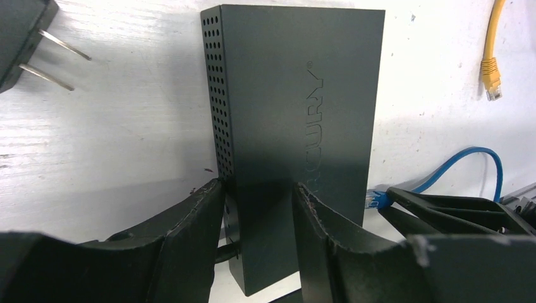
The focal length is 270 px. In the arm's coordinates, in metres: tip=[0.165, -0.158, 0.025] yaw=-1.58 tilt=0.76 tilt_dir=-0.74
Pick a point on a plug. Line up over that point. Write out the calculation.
Plug: pixel (26, 15)
Where the gripper would land: (257, 185)
Error right in the picture ≈ -0.081 m
Error up in the picture ≈ 0.078 m
Picture right, in the arm's axes = (cos(yaw), sin(yaw)) = (cos(-1.58), sin(-1.58)) = (-0.009, -1.000)
Picture up, in the arm's axes = (-sin(yaw), cos(yaw)) = (1.000, -0.009)
Move = error right × picture right + error up × picture up = -0.081 × (-0.009, -1.000) + 0.078 × (1.000, -0.009) = (0.079, 0.080) m
Target = tip + move = (0.165, -0.158) + (0.079, 0.080) = (0.244, -0.078) m
Length of the move = √(0.079² + 0.080²) = 0.112 m
Already lined up (within 0.02 m)? 0.112 ≥ 0.02, so no
